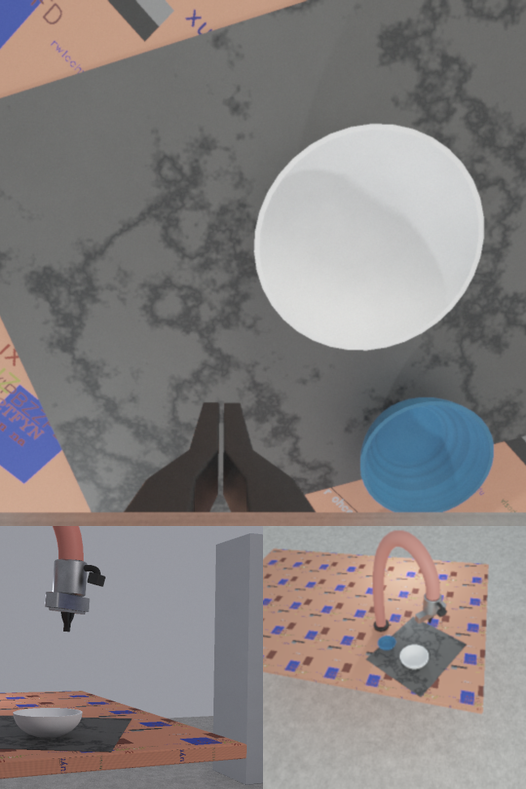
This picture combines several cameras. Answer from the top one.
distance from camera to point (294, 206) (mm) ... 304
the bowl at pixel (369, 236) camera distance (mm) ... 320
camera depth of point (28, 31) (mm) ... 271
